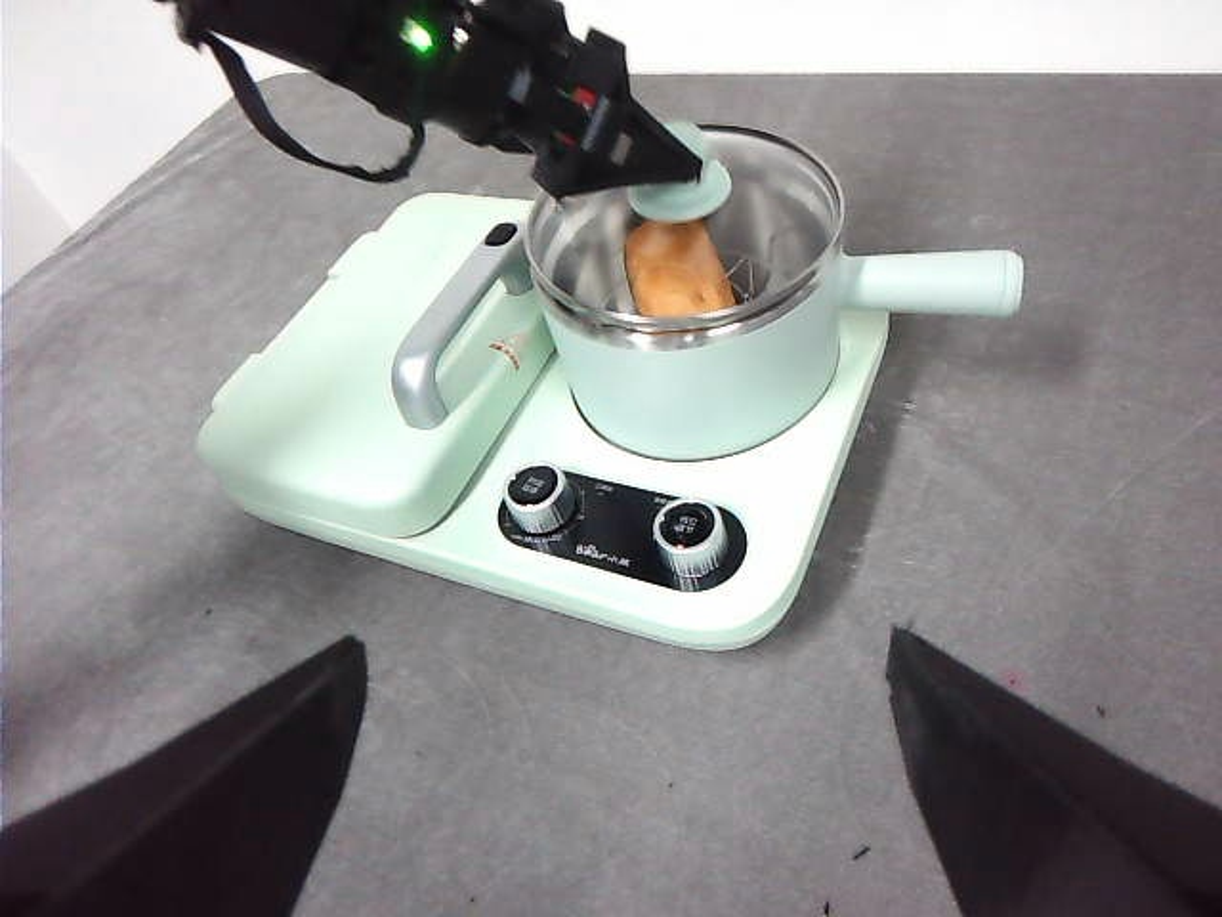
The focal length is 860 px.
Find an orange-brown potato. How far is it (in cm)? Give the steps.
Pixel: (676, 276)
Opposite edges: (629, 276), (719, 258)
Apparent span = sqrt((719 - 629)^2 + (276 - 258)^2) = 92 px
Actual span ≈ 4.5 cm
Distance from the camera = focal length * actual span / apparent span = 860 * 4.5 / 92 = 42.1 cm
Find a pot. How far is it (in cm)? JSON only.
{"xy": [697, 386], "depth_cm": 40.3}
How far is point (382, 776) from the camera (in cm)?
43.3
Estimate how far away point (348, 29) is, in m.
0.31
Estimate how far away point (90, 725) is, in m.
0.49
